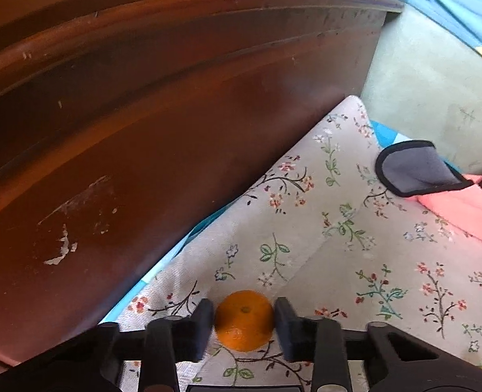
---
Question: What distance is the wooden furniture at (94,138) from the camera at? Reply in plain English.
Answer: The z-distance from the camera to the wooden furniture at (94,138) is 89 millimetres.

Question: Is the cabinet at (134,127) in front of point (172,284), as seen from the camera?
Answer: yep

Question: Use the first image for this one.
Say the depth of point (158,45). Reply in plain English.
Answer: In camera coordinates, point (158,45) has a depth of 87 millimetres.

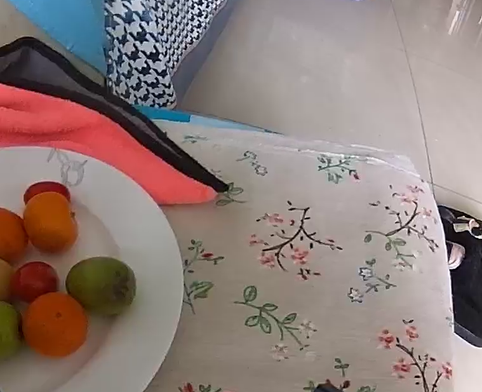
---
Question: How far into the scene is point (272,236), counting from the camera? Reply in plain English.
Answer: The camera depth at point (272,236) is 289 millimetres.

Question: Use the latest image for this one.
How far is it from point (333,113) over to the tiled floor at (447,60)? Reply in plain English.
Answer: The distance separating point (333,113) and the tiled floor at (447,60) is roughly 677 millimetres.

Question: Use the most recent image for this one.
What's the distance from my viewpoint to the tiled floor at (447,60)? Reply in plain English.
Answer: Seen from the camera, the tiled floor at (447,60) lies at a depth of 1399 millimetres.

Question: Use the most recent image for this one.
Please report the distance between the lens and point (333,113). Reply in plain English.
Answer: Relative to the camera, point (333,113) sits at a depth of 1007 millimetres.

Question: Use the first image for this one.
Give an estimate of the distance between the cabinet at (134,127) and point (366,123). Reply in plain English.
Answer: From the cabinet at (134,127) to point (366,123) it is 260 millimetres.

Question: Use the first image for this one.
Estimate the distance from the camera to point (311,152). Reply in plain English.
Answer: Point (311,152) appears at a camera distance of 217 millimetres.

